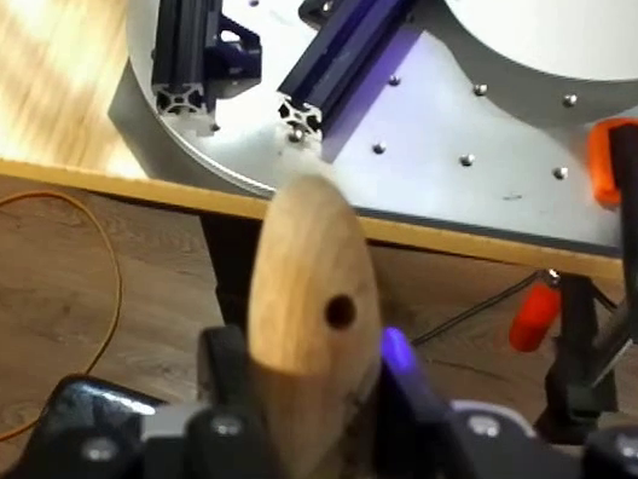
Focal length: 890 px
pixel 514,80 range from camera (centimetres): 45
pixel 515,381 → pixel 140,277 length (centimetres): 58
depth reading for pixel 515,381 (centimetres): 132
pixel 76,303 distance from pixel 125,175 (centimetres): 98
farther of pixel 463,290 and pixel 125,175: pixel 463,290
